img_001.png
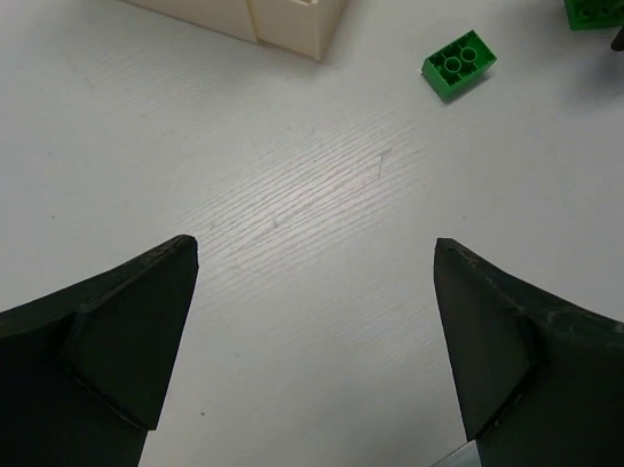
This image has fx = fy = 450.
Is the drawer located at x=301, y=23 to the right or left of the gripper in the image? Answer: left
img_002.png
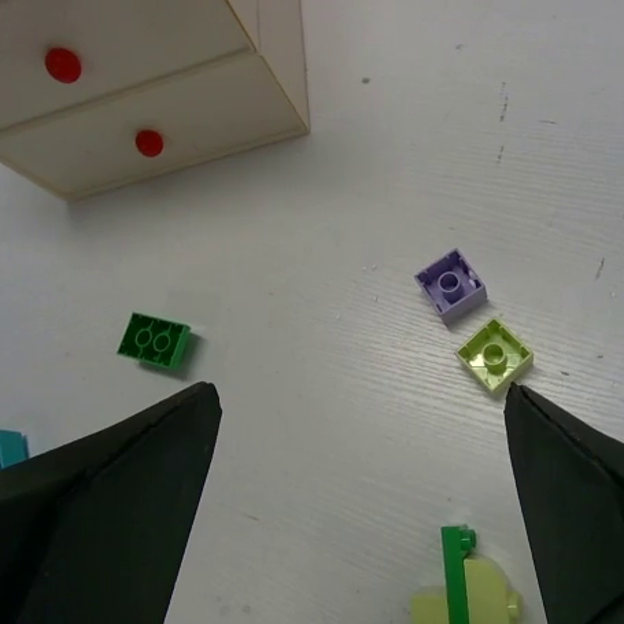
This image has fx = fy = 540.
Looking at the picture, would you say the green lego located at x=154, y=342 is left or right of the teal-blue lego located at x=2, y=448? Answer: right
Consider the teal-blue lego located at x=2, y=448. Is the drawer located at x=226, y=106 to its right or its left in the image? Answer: right
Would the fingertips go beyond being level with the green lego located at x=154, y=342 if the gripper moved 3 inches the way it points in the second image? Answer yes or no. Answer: no
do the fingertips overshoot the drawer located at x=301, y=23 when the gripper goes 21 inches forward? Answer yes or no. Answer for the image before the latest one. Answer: yes
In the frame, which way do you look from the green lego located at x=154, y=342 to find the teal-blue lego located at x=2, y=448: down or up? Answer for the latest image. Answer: down
